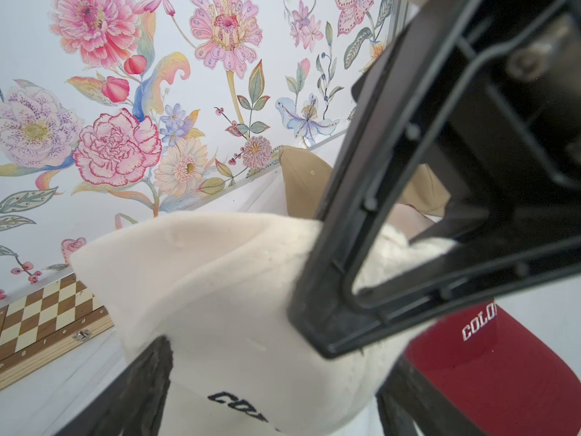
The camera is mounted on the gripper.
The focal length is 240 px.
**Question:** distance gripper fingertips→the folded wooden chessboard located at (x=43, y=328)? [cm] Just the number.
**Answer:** 43.8

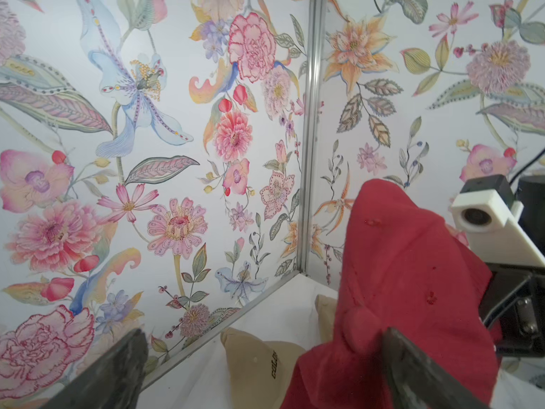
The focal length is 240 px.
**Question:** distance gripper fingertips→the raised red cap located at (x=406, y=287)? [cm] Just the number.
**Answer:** 7.6

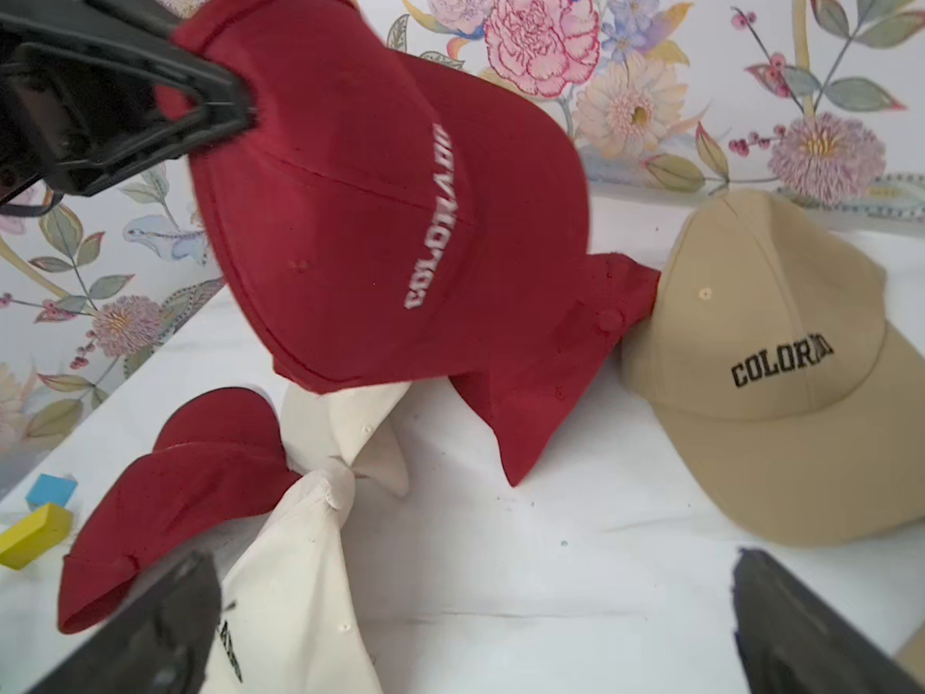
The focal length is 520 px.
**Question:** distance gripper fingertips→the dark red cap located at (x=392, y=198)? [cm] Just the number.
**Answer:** 11.6

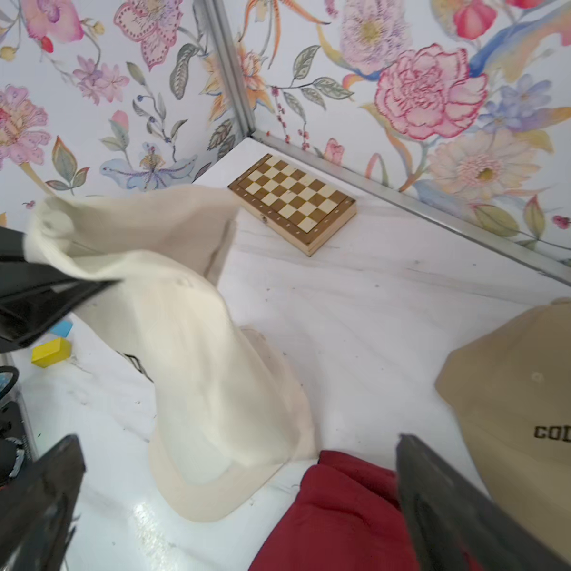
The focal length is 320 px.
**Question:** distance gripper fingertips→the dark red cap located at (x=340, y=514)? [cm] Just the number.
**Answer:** 25.9

